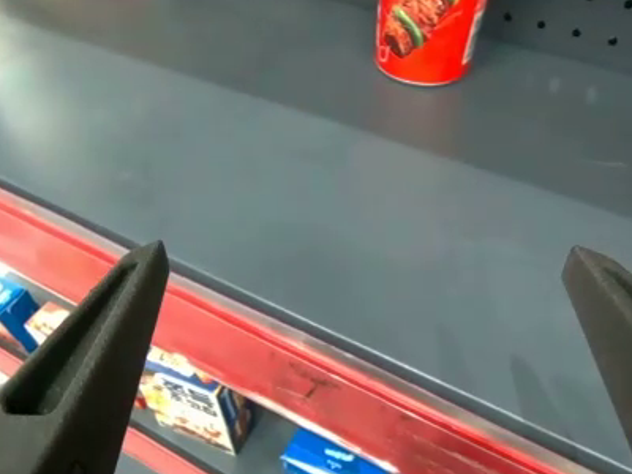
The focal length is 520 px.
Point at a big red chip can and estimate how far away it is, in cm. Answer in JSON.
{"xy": [427, 21], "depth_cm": 33.4}
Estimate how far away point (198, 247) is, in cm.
26.7
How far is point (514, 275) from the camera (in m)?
0.262
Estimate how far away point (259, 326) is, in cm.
24.0
